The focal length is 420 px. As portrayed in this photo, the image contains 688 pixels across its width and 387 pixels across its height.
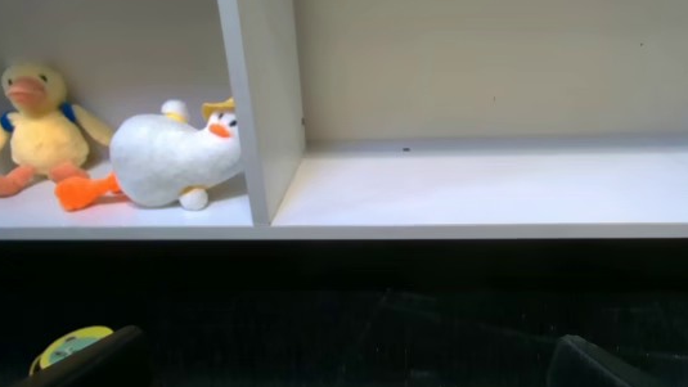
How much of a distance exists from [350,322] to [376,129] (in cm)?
25.1

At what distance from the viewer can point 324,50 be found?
0.47 metres

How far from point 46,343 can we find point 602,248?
46.1cm

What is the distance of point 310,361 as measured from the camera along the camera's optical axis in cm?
29.5

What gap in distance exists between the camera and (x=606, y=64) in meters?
0.45

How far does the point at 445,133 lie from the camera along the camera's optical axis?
0.49 meters

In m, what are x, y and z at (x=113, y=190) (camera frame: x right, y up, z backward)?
(-0.214, 0.002, -0.394)

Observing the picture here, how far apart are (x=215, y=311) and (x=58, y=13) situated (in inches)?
14.45

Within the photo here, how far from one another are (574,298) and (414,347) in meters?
0.14

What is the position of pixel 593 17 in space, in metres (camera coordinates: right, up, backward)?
(0.258, 0.182, -0.432)

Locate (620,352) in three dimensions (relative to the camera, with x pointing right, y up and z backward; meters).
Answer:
(0.191, -0.110, -0.279)

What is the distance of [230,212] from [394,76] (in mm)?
239

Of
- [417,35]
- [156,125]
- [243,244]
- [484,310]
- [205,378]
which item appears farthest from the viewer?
[417,35]

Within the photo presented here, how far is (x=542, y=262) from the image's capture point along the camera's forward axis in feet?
1.18

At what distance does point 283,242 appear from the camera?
40.0 centimetres

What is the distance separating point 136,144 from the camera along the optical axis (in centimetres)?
35.6

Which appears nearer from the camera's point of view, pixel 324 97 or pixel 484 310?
pixel 484 310

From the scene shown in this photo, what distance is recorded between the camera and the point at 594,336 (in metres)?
0.29

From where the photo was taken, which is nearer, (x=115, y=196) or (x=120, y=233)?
(x=120, y=233)

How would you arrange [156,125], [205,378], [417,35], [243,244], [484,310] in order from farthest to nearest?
[417,35], [243,244], [156,125], [484,310], [205,378]

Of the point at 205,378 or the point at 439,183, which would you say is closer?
the point at 205,378

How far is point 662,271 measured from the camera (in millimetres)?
335

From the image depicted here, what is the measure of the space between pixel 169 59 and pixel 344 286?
313mm
